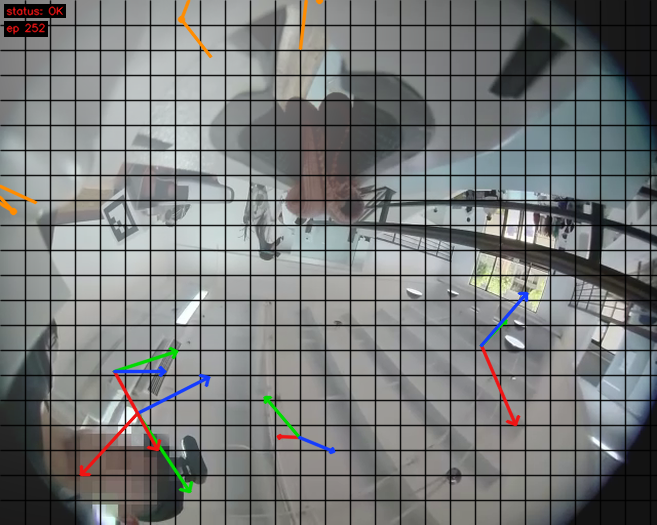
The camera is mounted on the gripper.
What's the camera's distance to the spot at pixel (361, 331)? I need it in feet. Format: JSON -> {"value_ft": 14}
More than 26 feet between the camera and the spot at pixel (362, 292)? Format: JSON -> {"value": false}
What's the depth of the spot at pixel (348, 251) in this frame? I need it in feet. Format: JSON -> {"value_ft": 20}
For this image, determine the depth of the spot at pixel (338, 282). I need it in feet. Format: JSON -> {"value_ft": 16}
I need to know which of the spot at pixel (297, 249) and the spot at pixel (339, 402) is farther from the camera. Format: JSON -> {"value": "spot at pixel (297, 249)"}
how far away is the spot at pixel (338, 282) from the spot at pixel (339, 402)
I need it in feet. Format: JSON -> {"value_ft": 11}
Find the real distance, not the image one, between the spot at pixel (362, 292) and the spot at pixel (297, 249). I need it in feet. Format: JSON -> {"value_ft": 9}
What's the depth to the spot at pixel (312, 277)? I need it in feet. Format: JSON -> {"value_ft": 15}
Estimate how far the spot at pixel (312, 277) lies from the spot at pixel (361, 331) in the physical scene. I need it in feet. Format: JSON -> {"value_ft": 7}
